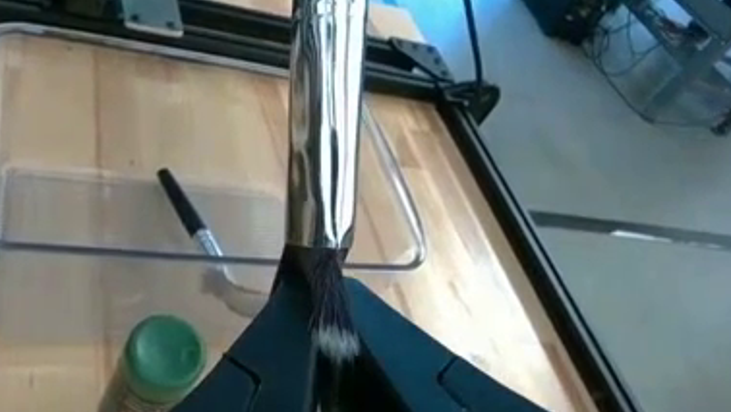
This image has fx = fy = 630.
The camera is separated from the silver ferrule at (327, 91) by 10 cm.
The camera is separated from pixel (76, 229) by 37 cm.
The depth of pixel (654, 231) is 256 cm.
Along the camera's viewing axis, the dark bristles at (327, 310) is 9 cm out.
The depth of pixel (629, 18) is 360 cm.
Along the camera's viewing axis, pixel (554, 246) is 217 cm out.
